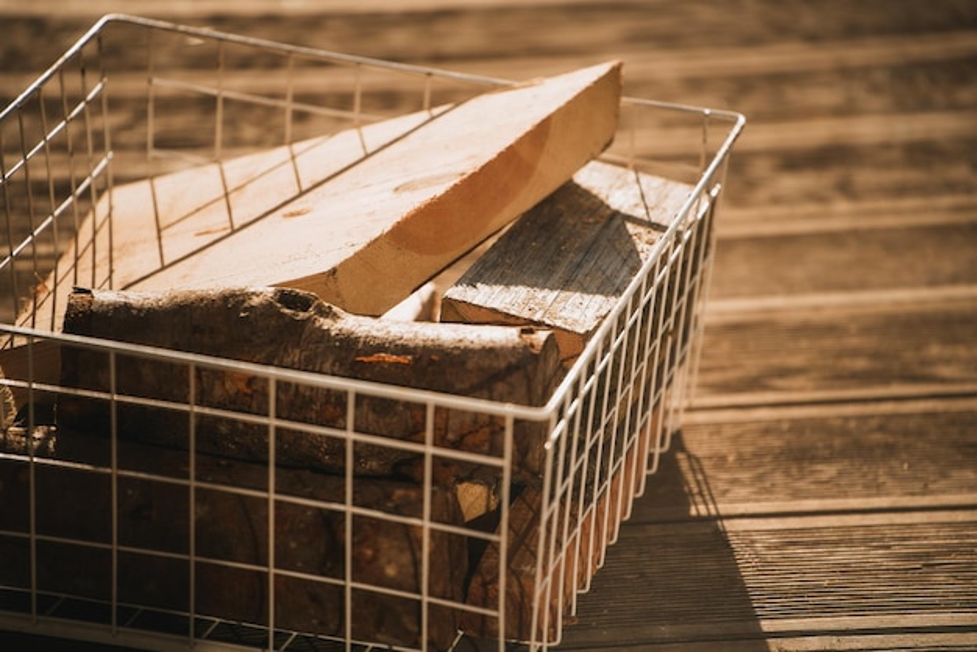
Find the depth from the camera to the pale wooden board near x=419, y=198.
about 1088 millimeters
